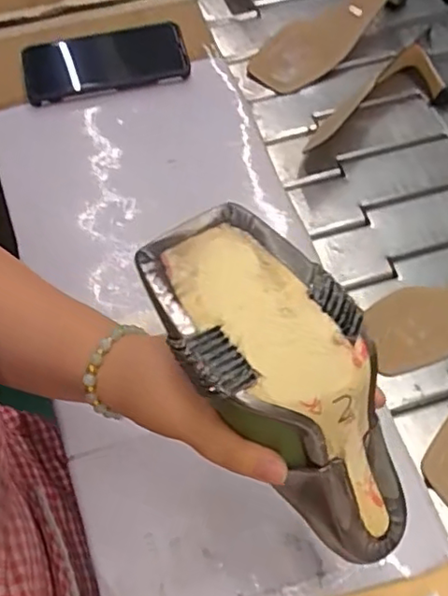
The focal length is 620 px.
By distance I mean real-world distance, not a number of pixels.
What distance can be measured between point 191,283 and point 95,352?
9.8 cm

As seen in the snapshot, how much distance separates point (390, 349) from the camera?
0.550m

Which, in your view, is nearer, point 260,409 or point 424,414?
point 260,409

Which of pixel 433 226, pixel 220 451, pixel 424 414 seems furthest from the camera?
pixel 433 226

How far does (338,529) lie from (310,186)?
39.1 cm

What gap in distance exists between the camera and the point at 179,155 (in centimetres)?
61.6

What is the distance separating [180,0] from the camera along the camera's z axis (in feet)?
2.315

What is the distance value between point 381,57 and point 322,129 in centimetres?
12.4

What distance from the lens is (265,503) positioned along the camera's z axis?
1.426ft

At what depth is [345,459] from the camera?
1.039 feet

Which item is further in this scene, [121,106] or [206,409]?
[121,106]

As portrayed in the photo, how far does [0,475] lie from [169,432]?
3.53 inches

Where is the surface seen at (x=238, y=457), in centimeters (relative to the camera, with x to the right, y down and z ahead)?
(0.7, 8.0, 30.7)

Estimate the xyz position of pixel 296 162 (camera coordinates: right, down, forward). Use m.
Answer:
(0.073, -0.138, 0.649)

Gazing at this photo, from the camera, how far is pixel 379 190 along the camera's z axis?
640 millimetres

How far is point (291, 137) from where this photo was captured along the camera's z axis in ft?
2.186

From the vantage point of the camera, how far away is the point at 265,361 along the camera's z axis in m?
0.275

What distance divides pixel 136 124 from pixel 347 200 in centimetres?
22.4

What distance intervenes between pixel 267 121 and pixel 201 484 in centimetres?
41.0

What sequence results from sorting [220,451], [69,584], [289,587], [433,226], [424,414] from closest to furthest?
[220,451], [289,587], [69,584], [424,414], [433,226]

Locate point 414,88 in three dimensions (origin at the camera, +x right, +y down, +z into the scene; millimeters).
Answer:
(208, -228, 703)

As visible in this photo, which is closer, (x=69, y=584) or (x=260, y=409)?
(x=260, y=409)

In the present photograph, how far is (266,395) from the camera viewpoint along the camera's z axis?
0.274 m
